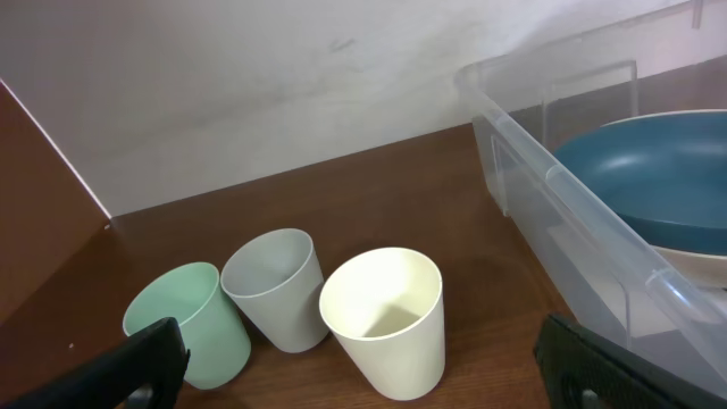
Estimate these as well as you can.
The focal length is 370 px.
Determine the axial distance between the fingertips and the mint green cup at <183, 295>.
A: 0.083 m
B: 0.123 m
C: 0.182 m
D: 0.056 m
Answer: C
Is the white cup at <270, 272> at a distance of less than 0.35 m from the tips of the gripper fingers?
A: No
B: Yes
Answer: B
right shift needed to reach the mint green cup at <183, 295>?
A: Yes
B: No
Answer: B
